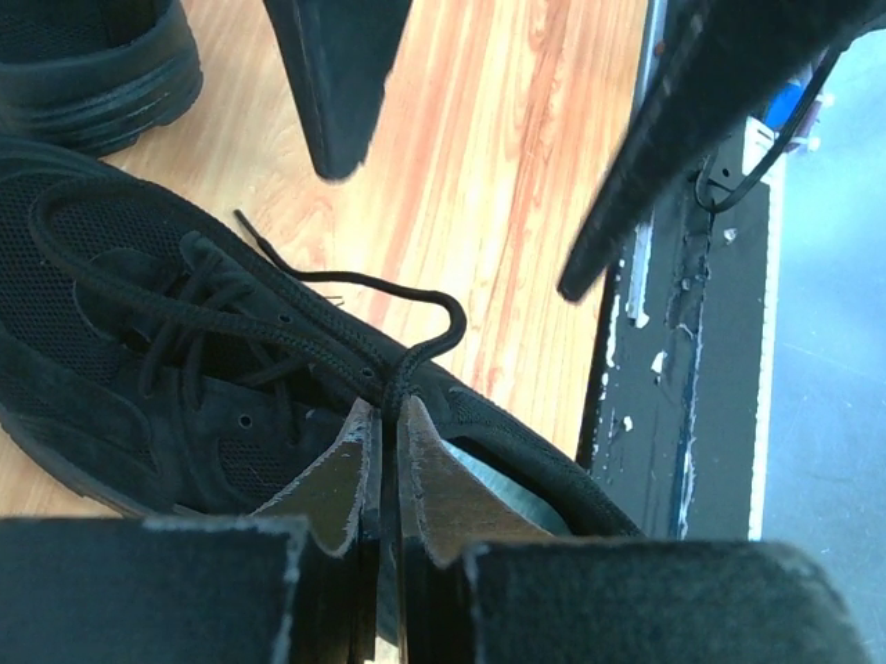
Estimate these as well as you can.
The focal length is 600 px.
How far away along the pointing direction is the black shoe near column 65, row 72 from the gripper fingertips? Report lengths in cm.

10.7 cm.

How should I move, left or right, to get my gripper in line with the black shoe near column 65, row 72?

Left.

